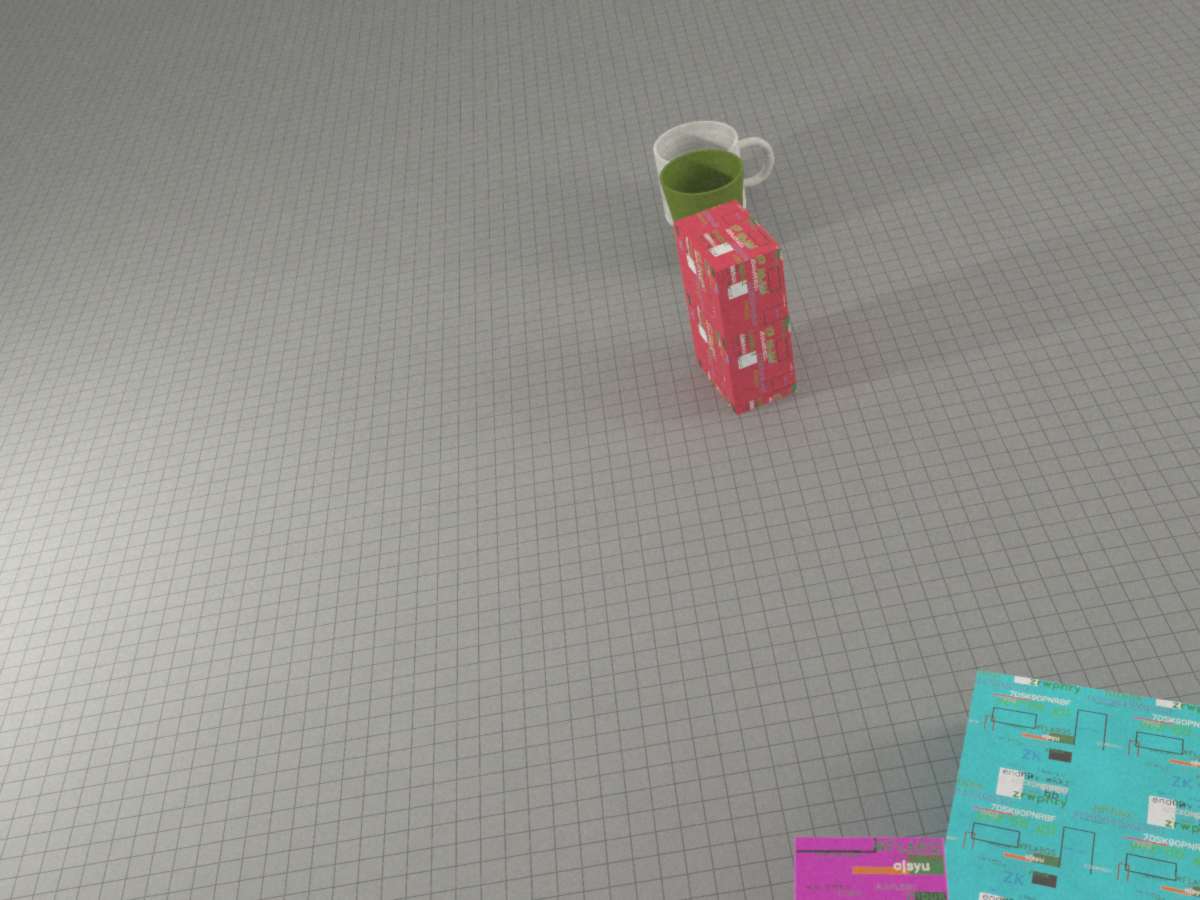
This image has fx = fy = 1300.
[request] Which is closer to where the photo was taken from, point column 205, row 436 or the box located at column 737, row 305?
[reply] box located at column 737, row 305
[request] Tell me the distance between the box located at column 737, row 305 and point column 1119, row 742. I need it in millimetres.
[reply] 474
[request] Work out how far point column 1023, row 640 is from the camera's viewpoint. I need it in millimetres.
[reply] 951
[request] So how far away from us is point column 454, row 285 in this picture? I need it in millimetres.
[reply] 1429
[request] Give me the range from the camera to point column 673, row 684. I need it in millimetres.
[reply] 980
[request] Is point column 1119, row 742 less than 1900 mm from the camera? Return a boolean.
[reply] true
